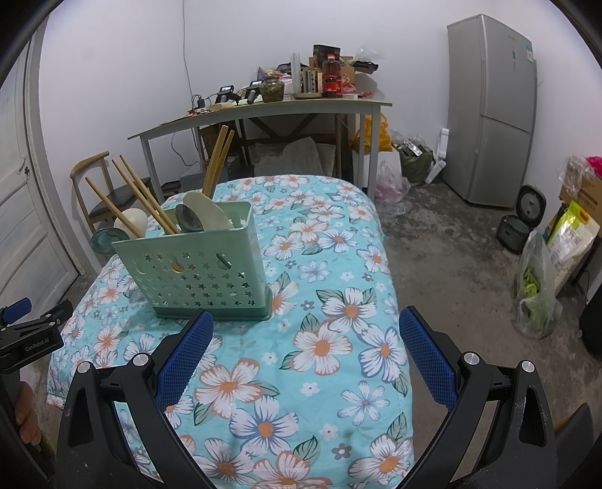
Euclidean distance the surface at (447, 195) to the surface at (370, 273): 181 centimeters
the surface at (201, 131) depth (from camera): 137 centimeters
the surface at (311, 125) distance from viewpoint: 164 centimeters
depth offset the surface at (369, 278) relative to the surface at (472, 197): -117 centimeters
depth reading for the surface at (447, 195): 169 centimeters
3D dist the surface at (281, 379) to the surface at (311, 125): 180 centimeters
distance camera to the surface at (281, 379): 22 centimeters
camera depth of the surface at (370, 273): 34 centimeters
